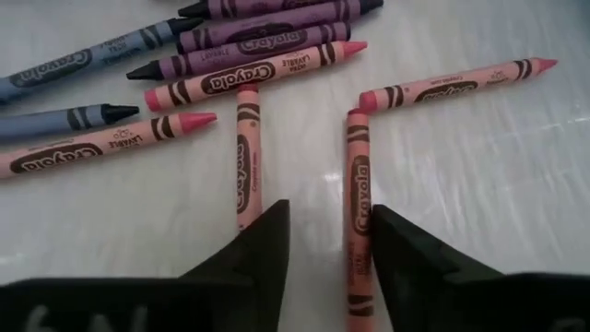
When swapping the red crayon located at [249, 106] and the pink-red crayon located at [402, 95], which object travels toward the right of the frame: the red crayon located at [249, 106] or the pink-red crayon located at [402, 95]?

The red crayon

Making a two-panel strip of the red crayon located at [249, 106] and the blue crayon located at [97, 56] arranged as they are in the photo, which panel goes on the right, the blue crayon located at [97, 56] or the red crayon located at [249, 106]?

The red crayon

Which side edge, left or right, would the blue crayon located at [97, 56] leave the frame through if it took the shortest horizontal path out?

Left

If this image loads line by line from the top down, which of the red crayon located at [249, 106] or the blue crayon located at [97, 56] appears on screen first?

The blue crayon

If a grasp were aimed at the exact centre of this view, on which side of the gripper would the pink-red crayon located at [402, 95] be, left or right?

Right

